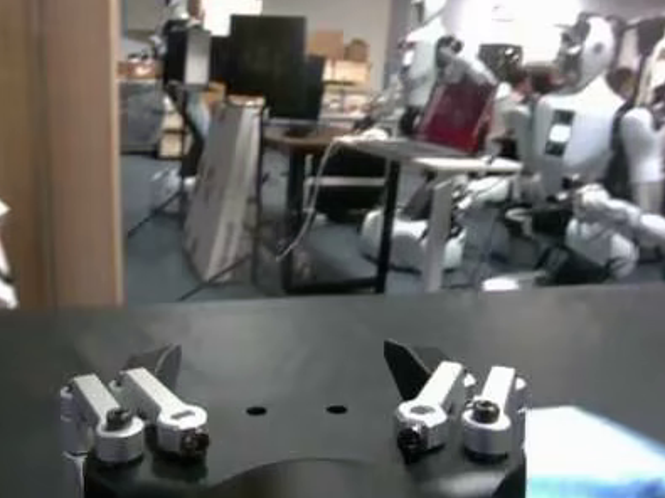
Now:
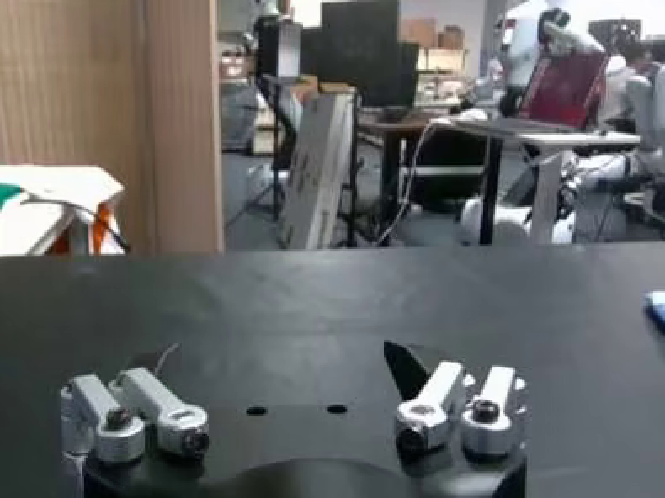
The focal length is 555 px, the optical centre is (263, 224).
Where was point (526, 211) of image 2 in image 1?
[422, 226]
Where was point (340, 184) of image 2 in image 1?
[246, 197]
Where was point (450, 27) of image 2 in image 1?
[356, 40]
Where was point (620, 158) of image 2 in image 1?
[504, 181]
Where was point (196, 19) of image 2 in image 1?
[94, 27]
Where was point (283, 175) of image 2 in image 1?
[190, 183]
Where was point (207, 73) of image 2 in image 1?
[107, 81]
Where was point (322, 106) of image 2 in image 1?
[229, 118]
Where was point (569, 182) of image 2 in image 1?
[460, 203]
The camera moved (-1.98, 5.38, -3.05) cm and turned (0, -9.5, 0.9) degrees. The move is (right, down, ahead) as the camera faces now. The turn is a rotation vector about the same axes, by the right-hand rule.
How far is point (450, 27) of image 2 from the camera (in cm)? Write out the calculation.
Same point in image 1: (356, 40)
Lens distortion: small
Without the rotation = (356, 40) rotated by (0, 9.5, -0.9) degrees = (451, 30)
Parallax in y = 30 - 27 = 3 px, too small to triangulate
Depth ≈ 624.0 cm
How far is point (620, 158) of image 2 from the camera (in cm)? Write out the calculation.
Same point in image 1: (504, 181)
Lens distortion: small
Without the rotation = (504, 181) rotated by (0, 9.5, -0.9) degrees = (622, 172)
Parallax in y = 172 - 158 = 14 px
Pixels from centre = 172 - 224 = -52 px
Depth = (focal length * move down - pixels from centre * move ahead) / parallax = (555 * 5.38 - (-52) * (-3.05)) / 14 = (2985.9 - 158.6) / 14 = 2827.3 / 14 = 202.0 cm
